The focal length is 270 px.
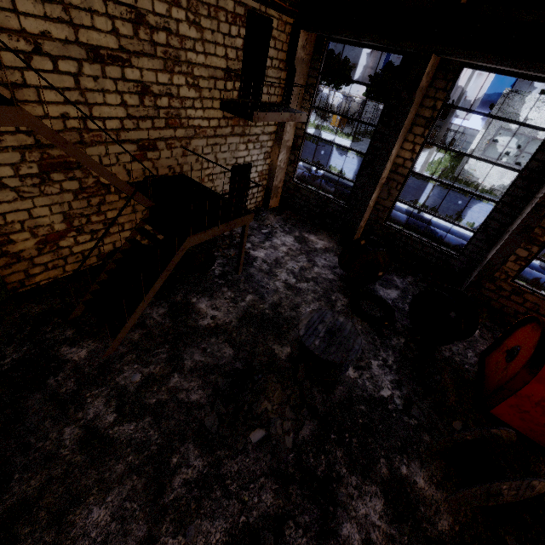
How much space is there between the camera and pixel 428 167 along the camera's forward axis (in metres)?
29.2

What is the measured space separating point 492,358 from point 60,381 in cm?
1026

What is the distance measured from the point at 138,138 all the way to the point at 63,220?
2738mm

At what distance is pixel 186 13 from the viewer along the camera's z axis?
6.42m

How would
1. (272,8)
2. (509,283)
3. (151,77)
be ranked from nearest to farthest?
1. (151,77)
2. (272,8)
3. (509,283)

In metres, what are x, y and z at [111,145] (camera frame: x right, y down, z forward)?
(-3.89, -3.07, 6.57)

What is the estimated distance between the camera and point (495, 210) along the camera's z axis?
28.0 ft

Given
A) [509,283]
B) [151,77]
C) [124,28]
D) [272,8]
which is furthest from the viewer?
[509,283]

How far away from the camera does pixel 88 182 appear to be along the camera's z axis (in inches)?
260

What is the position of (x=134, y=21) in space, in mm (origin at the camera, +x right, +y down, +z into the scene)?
(-2896, -5281, 5738)

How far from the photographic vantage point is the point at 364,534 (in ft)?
14.2

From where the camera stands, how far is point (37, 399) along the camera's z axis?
489 centimetres

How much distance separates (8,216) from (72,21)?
399 centimetres

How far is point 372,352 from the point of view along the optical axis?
288 inches

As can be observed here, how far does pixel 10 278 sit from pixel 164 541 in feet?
20.8

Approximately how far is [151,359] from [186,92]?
693cm

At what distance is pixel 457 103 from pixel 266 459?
27814mm

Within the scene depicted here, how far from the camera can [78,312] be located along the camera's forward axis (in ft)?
20.9

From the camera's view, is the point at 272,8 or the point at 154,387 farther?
the point at 272,8

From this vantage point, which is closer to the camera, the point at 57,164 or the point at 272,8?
the point at 57,164

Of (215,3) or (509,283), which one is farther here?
(509,283)

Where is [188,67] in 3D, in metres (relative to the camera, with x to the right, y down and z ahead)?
(-2.18, -5.33, 7.09)

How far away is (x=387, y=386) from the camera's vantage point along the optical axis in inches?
257
